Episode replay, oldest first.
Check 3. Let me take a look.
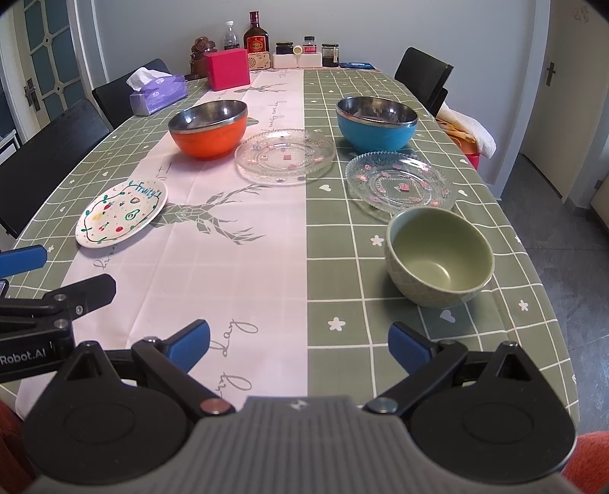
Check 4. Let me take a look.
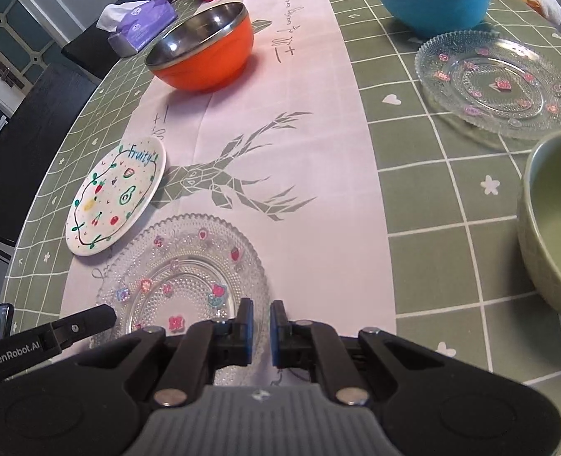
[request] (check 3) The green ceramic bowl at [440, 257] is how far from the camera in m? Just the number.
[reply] 0.254
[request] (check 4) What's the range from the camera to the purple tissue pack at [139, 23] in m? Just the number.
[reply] 0.535
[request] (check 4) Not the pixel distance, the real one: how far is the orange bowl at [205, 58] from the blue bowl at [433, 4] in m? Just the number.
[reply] 0.220
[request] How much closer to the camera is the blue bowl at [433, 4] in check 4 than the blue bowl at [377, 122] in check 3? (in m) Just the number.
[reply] 0.150
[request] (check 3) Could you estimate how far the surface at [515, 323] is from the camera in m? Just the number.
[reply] 0.212
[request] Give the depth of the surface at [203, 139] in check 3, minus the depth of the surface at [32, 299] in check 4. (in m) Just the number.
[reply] 0.089
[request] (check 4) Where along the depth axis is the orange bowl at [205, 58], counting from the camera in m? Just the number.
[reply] 0.263
